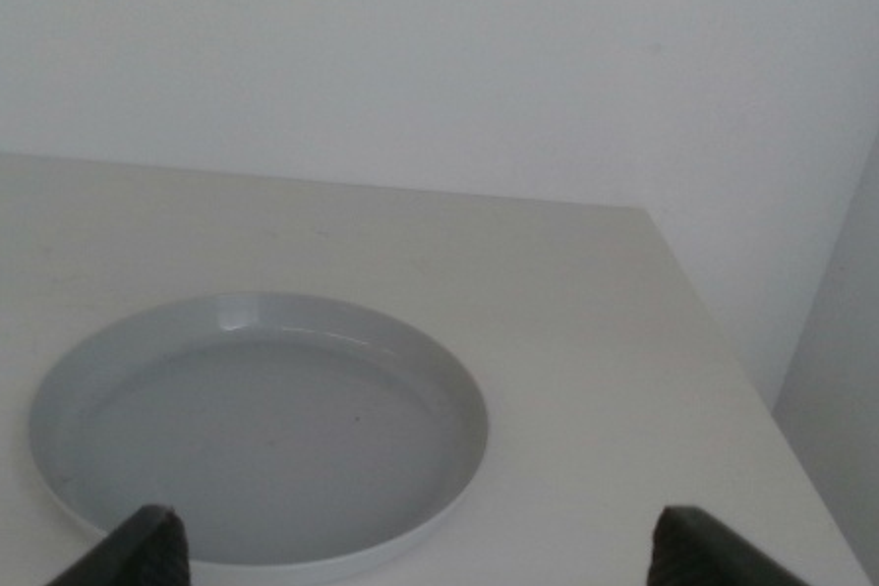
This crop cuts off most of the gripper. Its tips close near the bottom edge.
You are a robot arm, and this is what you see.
Compared with the jaws, is the grey bowl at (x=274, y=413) on the left or the right?
left
Approach-axis distance from fingertips to the grey bowl, please. In centimetres, please.
26.4 centimeters
